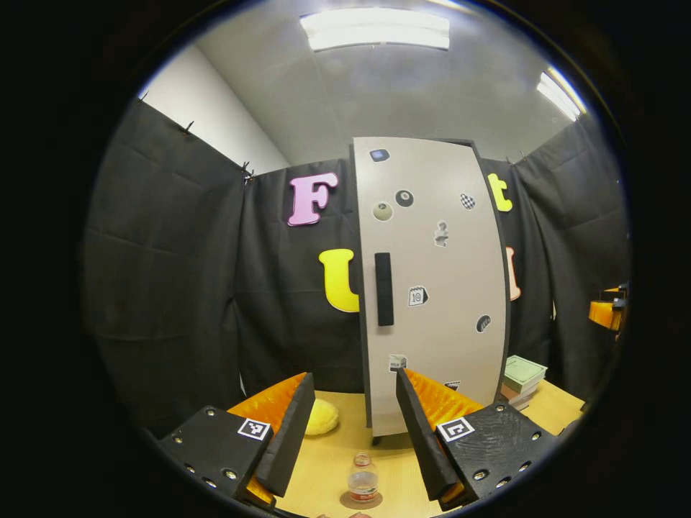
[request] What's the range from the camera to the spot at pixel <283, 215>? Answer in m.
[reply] 1.29 m
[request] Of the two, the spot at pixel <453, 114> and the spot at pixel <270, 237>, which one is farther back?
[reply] The spot at pixel <453, 114>
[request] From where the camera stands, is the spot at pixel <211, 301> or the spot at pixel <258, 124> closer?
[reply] The spot at pixel <211, 301>
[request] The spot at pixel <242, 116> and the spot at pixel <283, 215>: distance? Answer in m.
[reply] 1.81 m
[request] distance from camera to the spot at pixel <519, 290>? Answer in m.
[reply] 0.94 m
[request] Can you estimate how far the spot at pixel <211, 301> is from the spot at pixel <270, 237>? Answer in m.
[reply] 0.54 m
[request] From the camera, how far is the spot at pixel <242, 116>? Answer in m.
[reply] 1.89 m
